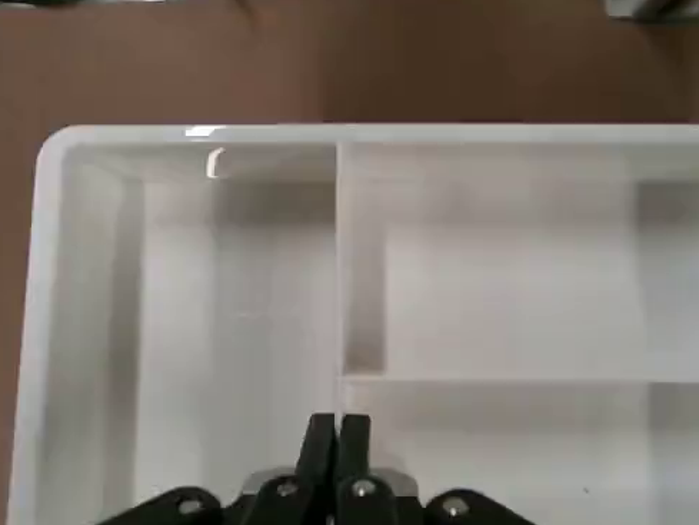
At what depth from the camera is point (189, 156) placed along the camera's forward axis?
0.18 meters

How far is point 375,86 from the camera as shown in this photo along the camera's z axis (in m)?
0.39

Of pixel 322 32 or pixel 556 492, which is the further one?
pixel 322 32

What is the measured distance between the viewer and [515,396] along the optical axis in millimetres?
184

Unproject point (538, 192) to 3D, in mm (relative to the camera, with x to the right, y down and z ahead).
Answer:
(65, -24, 189)

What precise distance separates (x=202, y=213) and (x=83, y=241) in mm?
38

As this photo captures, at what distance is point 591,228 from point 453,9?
0.26m

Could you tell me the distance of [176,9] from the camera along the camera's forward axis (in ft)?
1.28

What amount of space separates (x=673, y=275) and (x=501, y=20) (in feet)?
0.89

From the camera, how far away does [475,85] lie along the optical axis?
389mm

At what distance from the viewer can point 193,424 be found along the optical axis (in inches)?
7.26

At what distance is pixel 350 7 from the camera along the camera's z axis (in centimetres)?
39.1

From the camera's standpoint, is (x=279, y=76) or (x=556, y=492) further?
(x=279, y=76)

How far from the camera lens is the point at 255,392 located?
0.606 ft

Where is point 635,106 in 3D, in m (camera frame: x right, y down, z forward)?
(0.206, -0.112, 0.389)

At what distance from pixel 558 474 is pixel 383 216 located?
0.10m

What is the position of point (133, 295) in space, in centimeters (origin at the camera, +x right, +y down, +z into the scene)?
(-7.2, 1.1, 18.9)

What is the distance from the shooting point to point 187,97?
387 mm

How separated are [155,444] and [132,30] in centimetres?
31.3

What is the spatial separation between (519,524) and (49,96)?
0.41 meters

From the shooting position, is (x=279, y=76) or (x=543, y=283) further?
(x=279, y=76)
